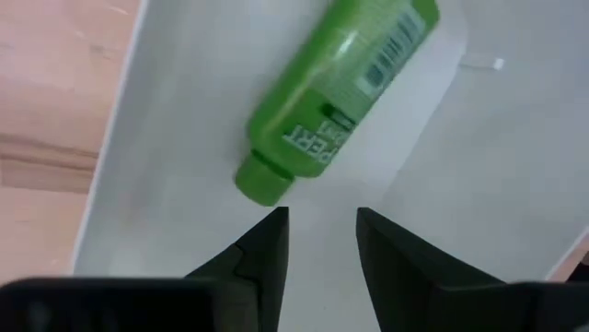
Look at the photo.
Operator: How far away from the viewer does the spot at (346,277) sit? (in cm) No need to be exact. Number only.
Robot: 18
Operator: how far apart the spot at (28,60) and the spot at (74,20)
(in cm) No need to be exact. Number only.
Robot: 2
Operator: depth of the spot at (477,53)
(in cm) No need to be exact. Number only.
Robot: 14
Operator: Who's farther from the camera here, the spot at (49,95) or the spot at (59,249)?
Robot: spot at (59,249)
